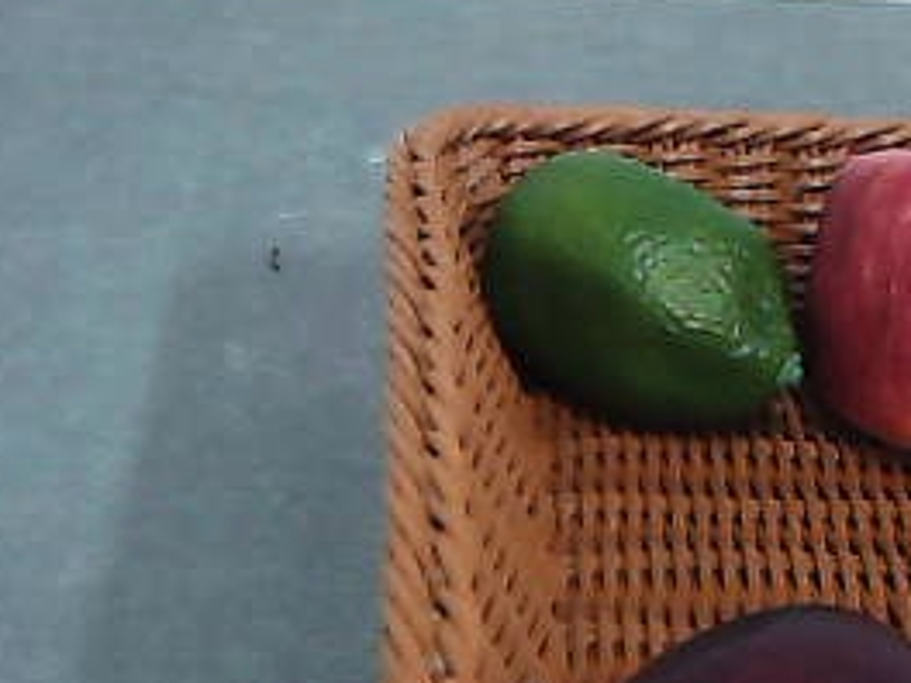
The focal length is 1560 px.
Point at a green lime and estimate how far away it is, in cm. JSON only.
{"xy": [640, 298], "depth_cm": 35.3}
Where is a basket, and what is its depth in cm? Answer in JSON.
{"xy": [564, 543], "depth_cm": 34.0}
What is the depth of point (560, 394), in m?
0.38
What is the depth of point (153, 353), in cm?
41.8
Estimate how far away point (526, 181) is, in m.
0.38
